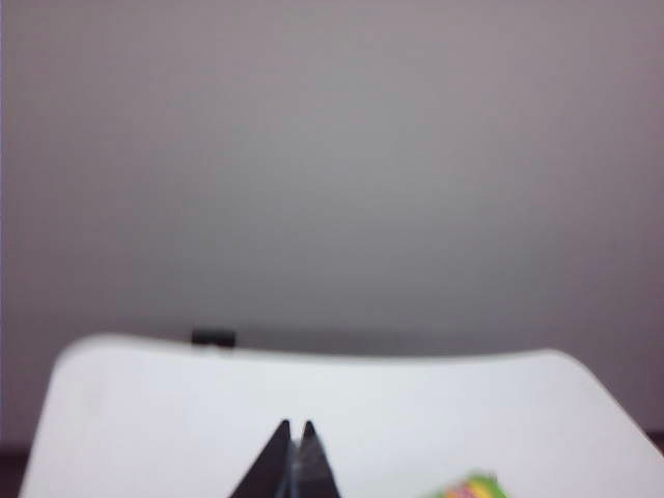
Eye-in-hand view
How far does the camera sit from the spot at pixel (455, 38)? Say it as you would aloud.
Seventy-three centimetres.
Say whether the spot at pixel (427, 254) is located less than 43 centimetres from the camera that shot this. (Y/N)
N.
Which has the lower depth value, the spot at pixel (279, 365) or the spot at pixel (638, 365)?
The spot at pixel (279, 365).
